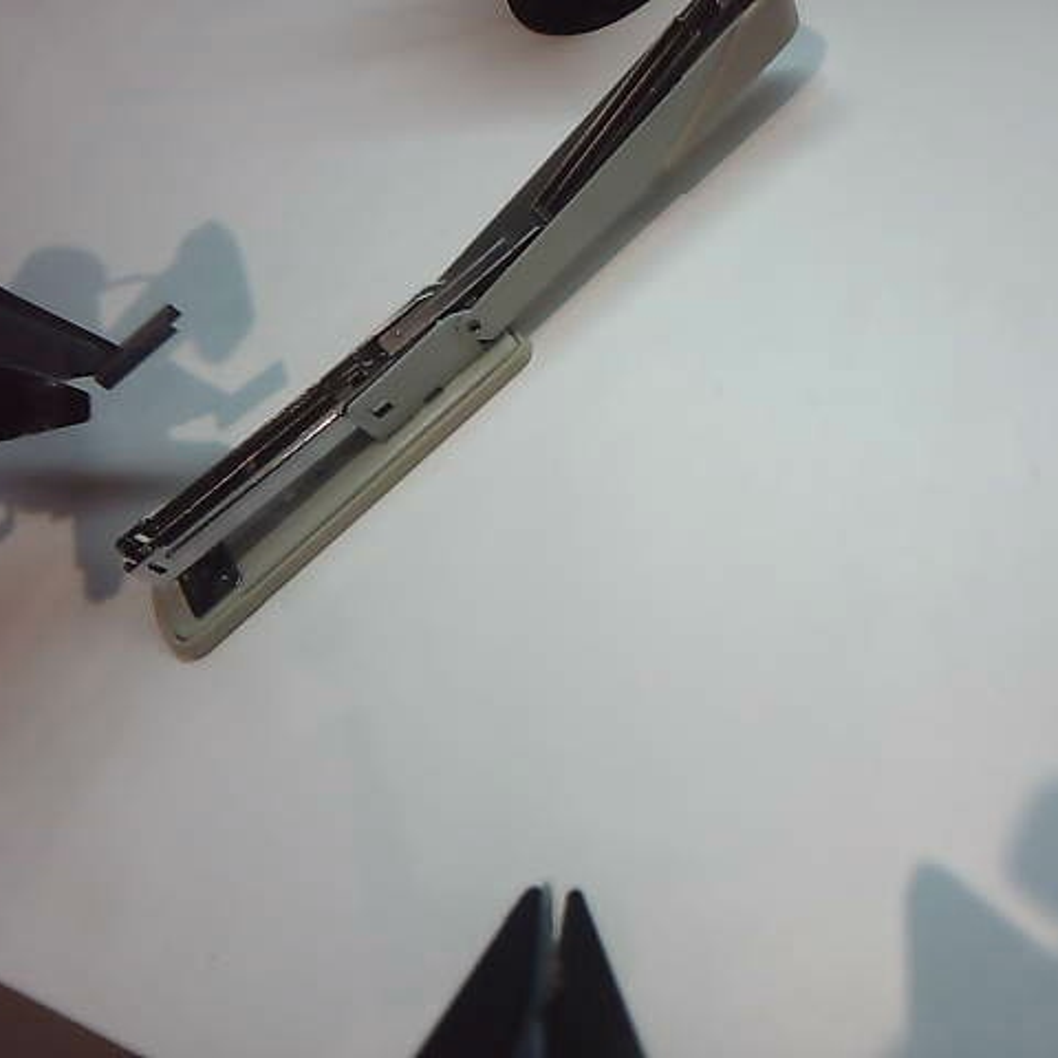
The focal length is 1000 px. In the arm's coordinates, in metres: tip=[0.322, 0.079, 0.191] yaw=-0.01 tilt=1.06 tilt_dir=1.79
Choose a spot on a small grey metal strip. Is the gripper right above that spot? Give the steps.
Small grey metal strip: pixel (146, 342)
Going straight down, the gripper lands at: (882, 991)
Gap right in the picture ≈ -0.231 m
Gap up in the picture ≈ 0.206 m
Picture right, in the arm's axes = (cos(yaw), sin(yaw)) = (cos(-0.01), sin(-0.01)) = (1.000, -0.010)
Picture up, in the arm's axes = (-sin(yaw), cos(yaw)) = (0.010, 1.000)
Move = gap right · picture right + gap up · picture up = -0.231 · (1.000, -0.010) + 0.206 · (0.010, 1.000) = (-0.229, 0.208) m
Goal = tip + move = (0.322, 0.079) + (-0.229, 0.208) = (0.093, 0.287) m
Distance to move = √((-0.229)² + 0.208²) = 0.309 m
Lined up (within 0.02 m)? 0.309 ≥ 0.02, so no
